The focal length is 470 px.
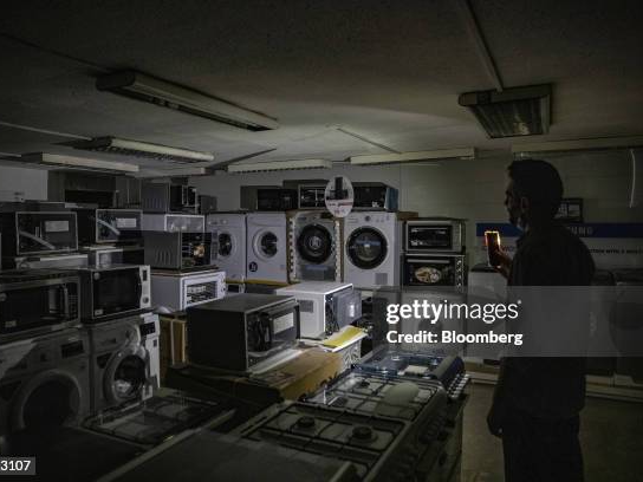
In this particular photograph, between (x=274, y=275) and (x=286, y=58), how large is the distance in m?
4.00

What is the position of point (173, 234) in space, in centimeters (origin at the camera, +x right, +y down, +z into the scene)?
(-164, -7, 514)

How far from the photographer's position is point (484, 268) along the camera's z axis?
220 inches

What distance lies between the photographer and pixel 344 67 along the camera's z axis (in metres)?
2.57

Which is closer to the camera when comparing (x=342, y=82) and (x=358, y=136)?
(x=342, y=82)

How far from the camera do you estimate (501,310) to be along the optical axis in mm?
5583

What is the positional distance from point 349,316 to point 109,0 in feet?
9.08

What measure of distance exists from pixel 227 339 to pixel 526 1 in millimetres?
2069

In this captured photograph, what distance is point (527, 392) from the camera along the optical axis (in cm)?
215

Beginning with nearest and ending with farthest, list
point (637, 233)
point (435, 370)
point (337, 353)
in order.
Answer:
point (435, 370) < point (337, 353) < point (637, 233)

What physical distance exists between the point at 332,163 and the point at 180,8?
5189mm

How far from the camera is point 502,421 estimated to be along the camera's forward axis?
2250mm

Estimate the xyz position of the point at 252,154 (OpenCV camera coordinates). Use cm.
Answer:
(-88, -110, 593)

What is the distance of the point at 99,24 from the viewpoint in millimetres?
1982

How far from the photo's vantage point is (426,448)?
1818mm

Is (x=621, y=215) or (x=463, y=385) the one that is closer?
(x=463, y=385)

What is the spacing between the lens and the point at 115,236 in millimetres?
5220

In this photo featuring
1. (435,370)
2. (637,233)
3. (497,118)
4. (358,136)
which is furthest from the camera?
(637,233)

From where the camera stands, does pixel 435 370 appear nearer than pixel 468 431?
Yes

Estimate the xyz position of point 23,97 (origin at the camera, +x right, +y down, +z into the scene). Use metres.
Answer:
(-2.04, -0.98, 3.16)

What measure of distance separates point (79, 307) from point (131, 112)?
156 cm

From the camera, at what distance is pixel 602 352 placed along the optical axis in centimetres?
520

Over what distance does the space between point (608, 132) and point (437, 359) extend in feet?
11.2
